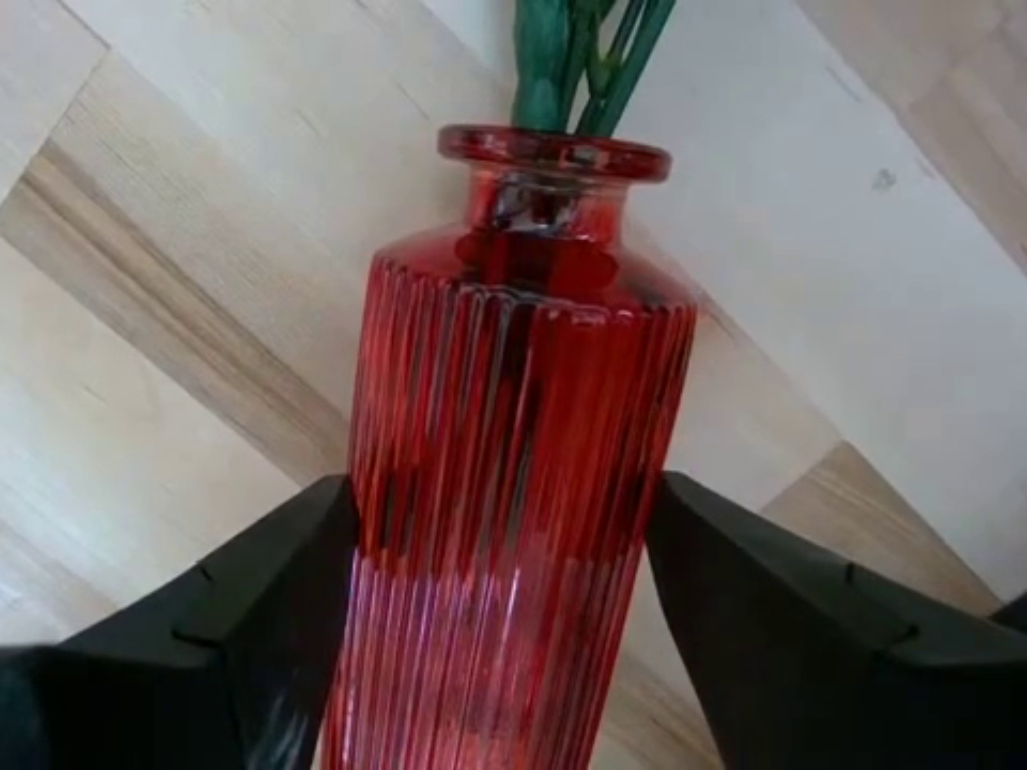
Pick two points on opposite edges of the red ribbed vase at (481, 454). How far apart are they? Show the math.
Real span ≈ 4.7 cm
Opposite edges: (349, 438), (657, 477)
Span in pixels = √((657 − 349)² + (477 − 438)²) = 310 px
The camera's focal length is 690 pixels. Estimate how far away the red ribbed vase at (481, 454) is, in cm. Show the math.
Distance = focal length × real span / span in pixels = 690 × 4.7 / 310 = 10.5 cm
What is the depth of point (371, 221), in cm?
12.8
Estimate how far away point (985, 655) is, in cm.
5.5
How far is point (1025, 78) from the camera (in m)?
0.12
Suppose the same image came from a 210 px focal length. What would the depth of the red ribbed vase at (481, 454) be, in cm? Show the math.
Distance = focal length × real span / span in pixels = 210 × 4.7 / 310 = 3.2 cm
